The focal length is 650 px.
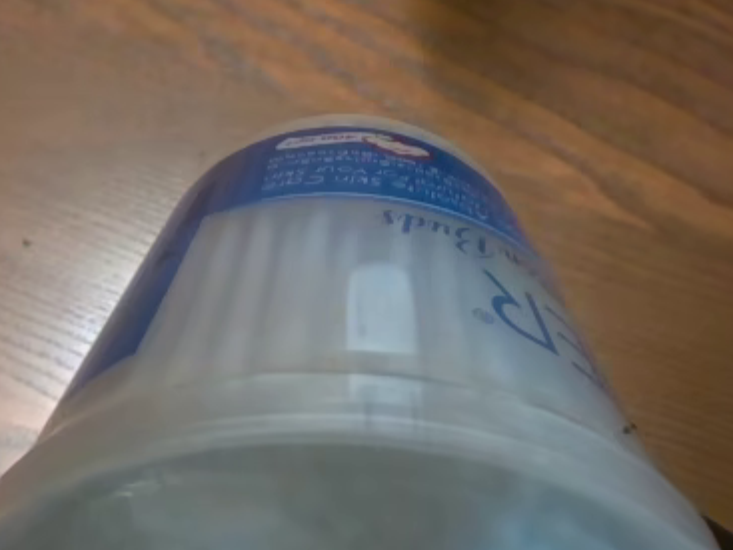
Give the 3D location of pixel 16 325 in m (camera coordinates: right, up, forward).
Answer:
(-0.167, -0.024, 0.297)

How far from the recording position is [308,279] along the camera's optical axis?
0.071 m

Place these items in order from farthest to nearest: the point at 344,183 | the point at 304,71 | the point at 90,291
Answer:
the point at 90,291, the point at 304,71, the point at 344,183

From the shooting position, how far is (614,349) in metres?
0.302

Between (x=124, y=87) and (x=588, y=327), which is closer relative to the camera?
(x=124, y=87)

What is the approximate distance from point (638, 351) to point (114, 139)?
0.829 feet

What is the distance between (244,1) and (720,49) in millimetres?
194

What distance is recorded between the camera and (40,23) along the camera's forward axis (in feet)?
0.878

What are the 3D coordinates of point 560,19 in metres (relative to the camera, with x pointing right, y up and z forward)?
(0.078, 0.103, 0.270)

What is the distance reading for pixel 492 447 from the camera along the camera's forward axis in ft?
0.182

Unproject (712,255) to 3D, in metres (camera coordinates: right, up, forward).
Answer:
(0.150, 0.008, 0.292)

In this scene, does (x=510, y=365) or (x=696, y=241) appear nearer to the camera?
(x=510, y=365)

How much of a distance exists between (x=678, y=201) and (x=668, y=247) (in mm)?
20

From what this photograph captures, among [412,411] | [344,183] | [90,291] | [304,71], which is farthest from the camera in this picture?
[90,291]

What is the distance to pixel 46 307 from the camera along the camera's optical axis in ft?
0.970

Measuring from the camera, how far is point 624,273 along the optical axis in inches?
11.56

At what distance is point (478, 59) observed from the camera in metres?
0.273

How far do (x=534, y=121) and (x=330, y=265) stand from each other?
227 mm

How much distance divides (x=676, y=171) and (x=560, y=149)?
5.0cm

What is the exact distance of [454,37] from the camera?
0.889ft

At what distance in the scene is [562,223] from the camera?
289 mm

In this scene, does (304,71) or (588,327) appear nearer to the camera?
(304,71)

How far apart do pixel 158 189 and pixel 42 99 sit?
6.3cm
